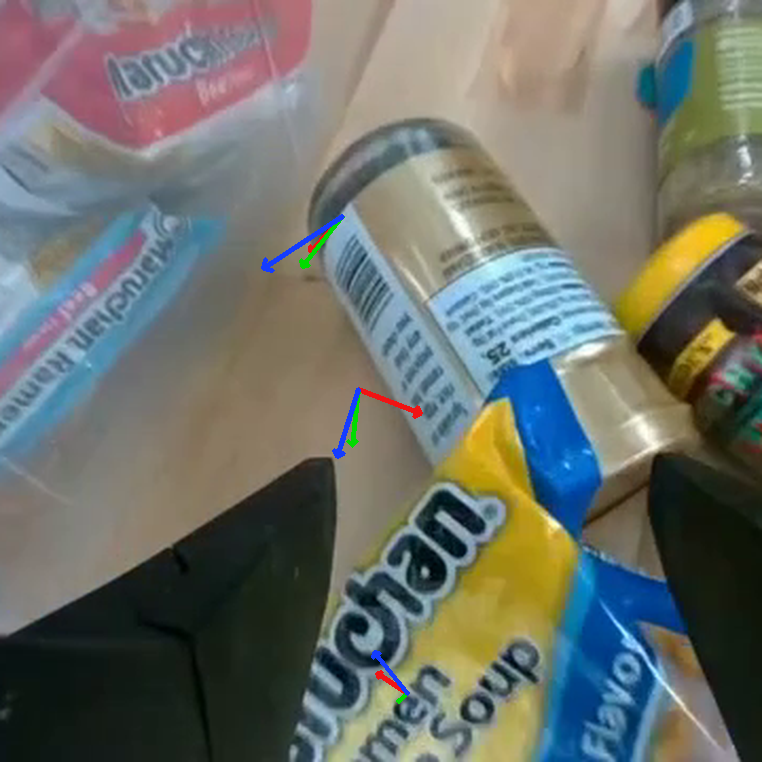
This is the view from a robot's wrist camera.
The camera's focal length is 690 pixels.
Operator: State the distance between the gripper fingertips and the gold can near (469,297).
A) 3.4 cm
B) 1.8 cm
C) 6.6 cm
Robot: C
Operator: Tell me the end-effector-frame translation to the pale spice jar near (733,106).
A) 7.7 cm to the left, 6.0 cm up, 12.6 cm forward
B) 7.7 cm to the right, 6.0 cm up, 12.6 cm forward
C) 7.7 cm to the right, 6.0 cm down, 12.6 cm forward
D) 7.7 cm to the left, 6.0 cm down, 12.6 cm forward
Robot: B
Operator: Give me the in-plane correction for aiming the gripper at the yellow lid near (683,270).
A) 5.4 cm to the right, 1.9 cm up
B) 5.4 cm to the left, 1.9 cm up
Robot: A
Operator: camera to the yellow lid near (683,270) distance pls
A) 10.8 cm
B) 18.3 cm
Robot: B
